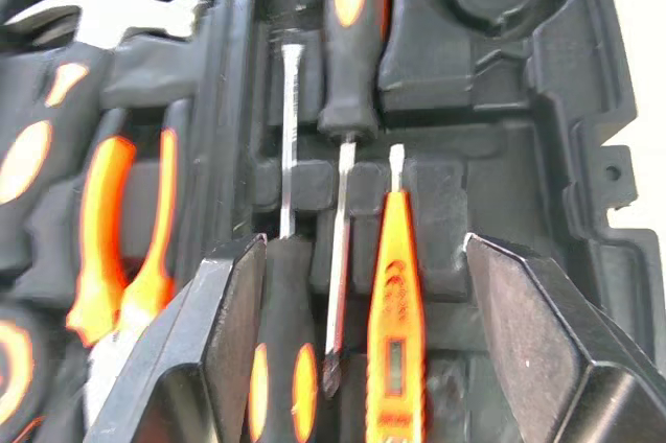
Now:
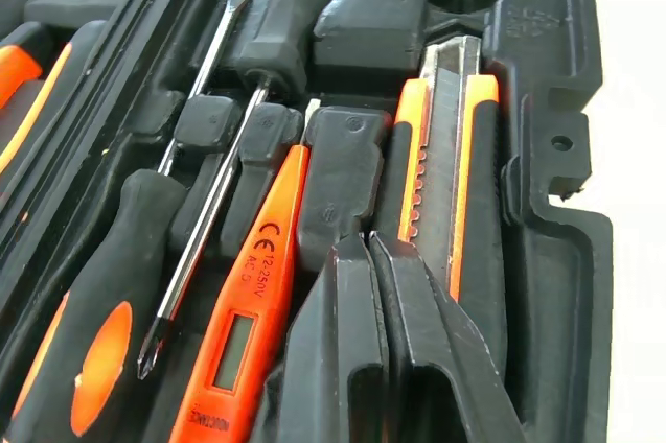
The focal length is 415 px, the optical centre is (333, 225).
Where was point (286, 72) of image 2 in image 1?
[365, 128]
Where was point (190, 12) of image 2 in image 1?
[259, 78]
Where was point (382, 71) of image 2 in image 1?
[444, 109]
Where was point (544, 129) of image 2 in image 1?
[597, 162]
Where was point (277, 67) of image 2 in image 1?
[358, 126]
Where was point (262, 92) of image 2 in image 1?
[351, 151]
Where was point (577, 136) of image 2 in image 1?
[623, 166]
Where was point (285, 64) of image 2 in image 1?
[365, 123]
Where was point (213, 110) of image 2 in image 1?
[317, 175]
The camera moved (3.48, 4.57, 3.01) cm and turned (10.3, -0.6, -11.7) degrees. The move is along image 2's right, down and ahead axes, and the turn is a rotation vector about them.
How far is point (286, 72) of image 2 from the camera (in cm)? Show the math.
In image 1: (365, 128)
Lens distortion: small
Without the rotation = (365, 128) rotated by (-10.3, 0.6, 11.7) degrees = (380, 212)
Parallax in y = 212 − 72 = 140 px
Pixels from centre = 212 − 225 = -13 px
Depth = (focal length × move down − pixels from centre × move ahead) / parallax = (415 × 4.57 − (-13) × 3.01) / 140 = (1896.55 − (-39.13)) / 140 = 1935.68 / 140 = 13.8 cm
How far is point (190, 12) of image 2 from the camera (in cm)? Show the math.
In image 1: (259, 78)
Lens distortion: small
Without the rotation = (259, 78) rotated by (-10.3, 0.6, 11.7) degrees = (289, 147)
Parallax in y = 147 − 12 = 135 px
Pixels from centre = 147 − 225 = -78 px
Depth = (focal length × move down − pixels from centre × move ahead) / parallax = (415 × 4.57 − (-78) × 3.01) / 135 = (1896.55 − (-234.78)) / 135 = 2131.33 / 135 = 15.8 cm
